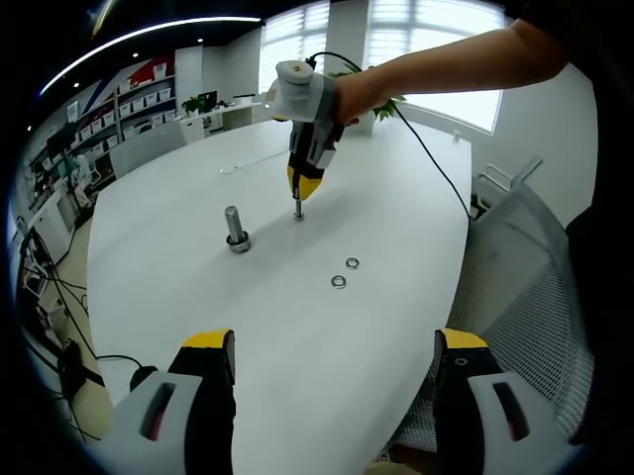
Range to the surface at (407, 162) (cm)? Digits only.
64.4

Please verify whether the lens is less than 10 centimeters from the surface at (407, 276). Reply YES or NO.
NO

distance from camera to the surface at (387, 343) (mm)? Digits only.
197

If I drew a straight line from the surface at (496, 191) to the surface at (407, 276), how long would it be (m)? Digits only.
1.624

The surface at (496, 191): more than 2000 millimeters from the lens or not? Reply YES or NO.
NO

